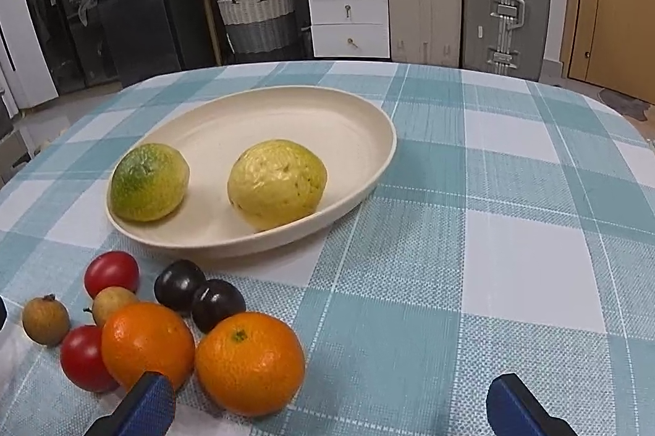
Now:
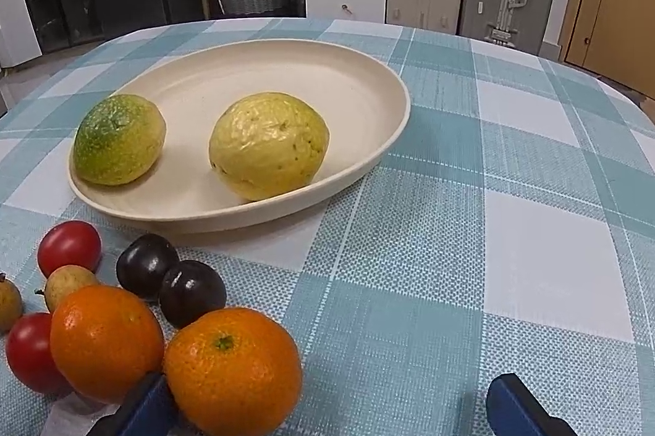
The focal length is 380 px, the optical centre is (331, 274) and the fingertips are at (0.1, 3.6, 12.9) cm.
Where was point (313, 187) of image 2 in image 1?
[315, 216]
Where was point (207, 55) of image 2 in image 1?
[220, 103]
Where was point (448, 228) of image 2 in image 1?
[432, 245]
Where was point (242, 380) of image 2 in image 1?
[256, 367]
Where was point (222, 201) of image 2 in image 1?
[240, 231]
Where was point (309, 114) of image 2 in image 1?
[308, 157]
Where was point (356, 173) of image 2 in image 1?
[350, 202]
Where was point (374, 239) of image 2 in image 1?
[368, 258]
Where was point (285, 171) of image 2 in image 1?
[290, 205]
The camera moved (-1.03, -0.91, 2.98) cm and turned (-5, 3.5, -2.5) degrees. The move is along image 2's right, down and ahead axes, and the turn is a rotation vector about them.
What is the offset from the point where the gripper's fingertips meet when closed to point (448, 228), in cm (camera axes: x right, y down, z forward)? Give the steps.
Match in image 1: (432, 245)
Lens distortion: small
Corrected for the turn = (432, 245) rotated by (5, -3.5, 2.5) degrees = (410, 216)
Disparity in x = 410 − 448 = -38 px
Pixels from centre = 410 − 331 = 79 px
Depth = (focal length × move right − pixels from centre × move ahead) ÷ disparity = (380 × (-1.03) − 79 × 2.98) ÷ (-38) = (-391.4 − 235.42) ÷ (-38) = -626.82 ÷ (-38) = 16.5 cm
Right of the camera ≈ 5.3 cm
Down from the camera ≈ -2.1 cm
Offset = (right, down, depth) − fingertips = (5.3, -2.1, 16.5) − (0.1, 3.6, 12.9) = (5.2, -5.7, 3.6) cm
Would closing now pinch that exact spot? no
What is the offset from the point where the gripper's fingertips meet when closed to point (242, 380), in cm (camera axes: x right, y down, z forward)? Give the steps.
Match in image 1: (256, 367)
Lens distortion: small
Corrected for the turn = (256, 367) rotated by (5, -3.5, 2.5) degrees = (230, 330)
Disparity in y = 330 − 380 = -50 px
Pixels from centre = 330 − 274 = 56 px
Depth = (focal length × move down − pixels from centre × move ahead) ÷ disparity = (380 × (-0.91) − 56 × 2.98) ÷ (-50) = (-345.8 − 166.88) ÷ (-50) = -512.68 ÷ (-50) = 10.3 cm
Right of the camera ≈ -2.5 cm
Down from the camera ≈ 3.0 cm
Offset = (right, down, depth) − fingertips = (-2.5, 3.0, 10.3) − (0.1, 3.6, 12.9) = (-2.6, -0.6, -2.6) cm
Would closing now pinch that exact spot? maybe
